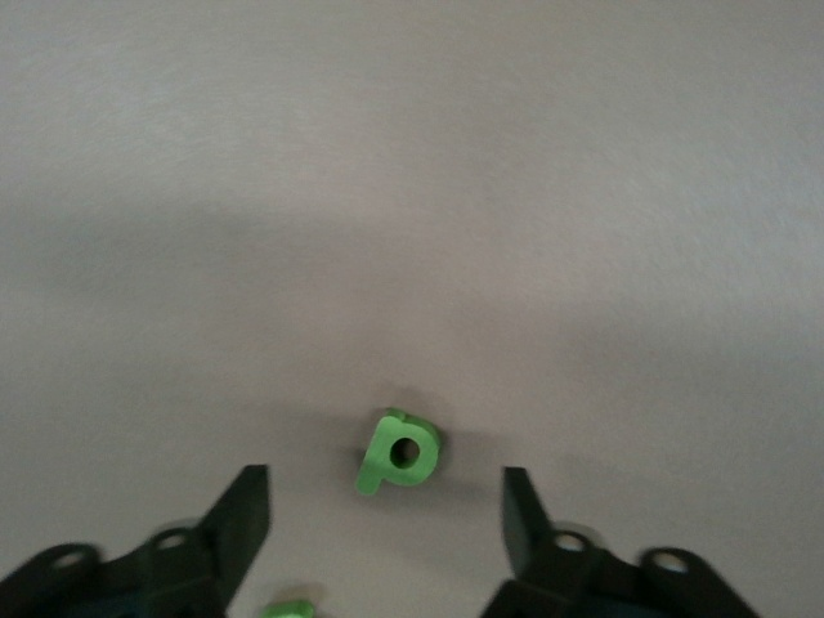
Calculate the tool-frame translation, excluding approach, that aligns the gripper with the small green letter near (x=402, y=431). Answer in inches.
0.2 in to the right, 0.8 in up

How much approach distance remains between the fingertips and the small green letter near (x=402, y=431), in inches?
0.4 in

